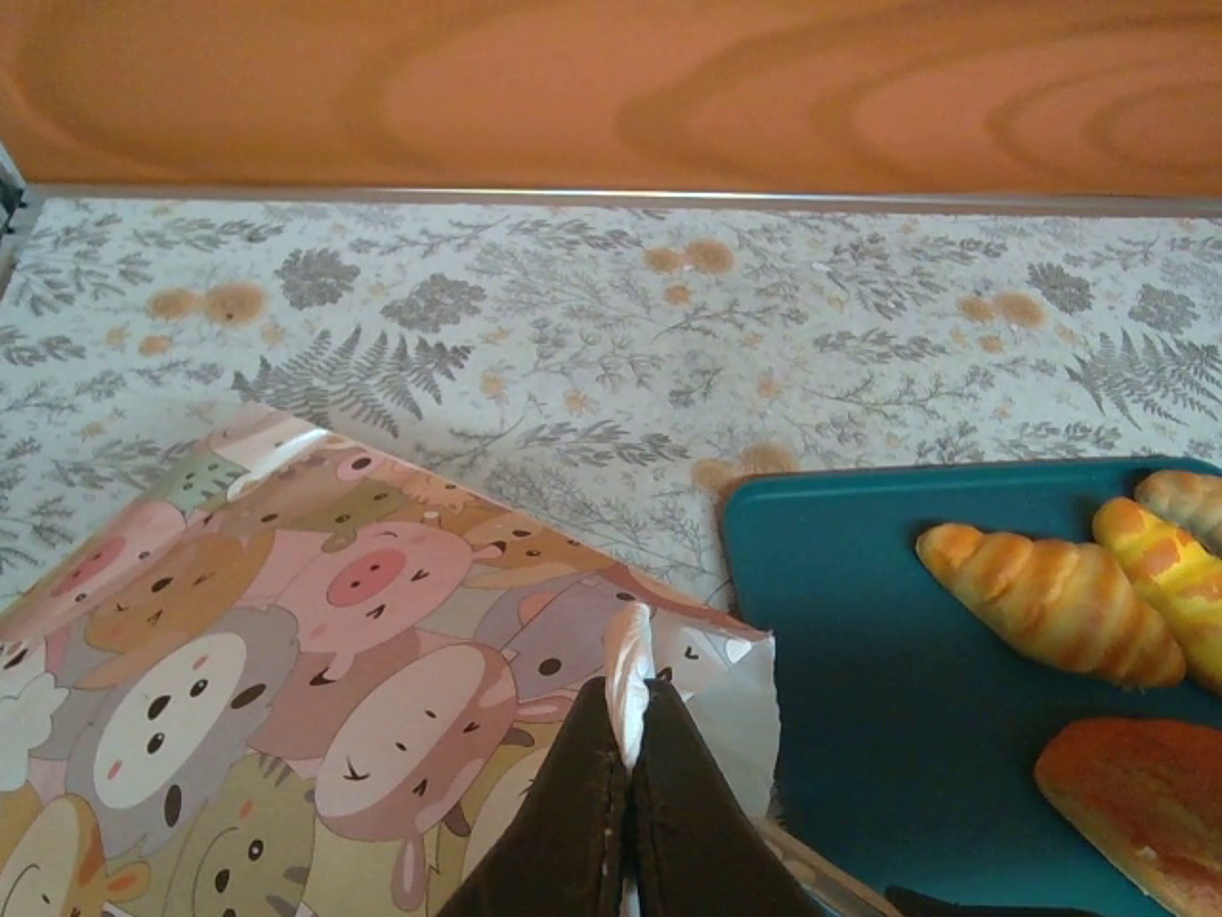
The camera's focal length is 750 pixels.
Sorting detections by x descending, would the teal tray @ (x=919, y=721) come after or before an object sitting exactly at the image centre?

Before

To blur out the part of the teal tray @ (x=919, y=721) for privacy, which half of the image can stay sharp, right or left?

Left

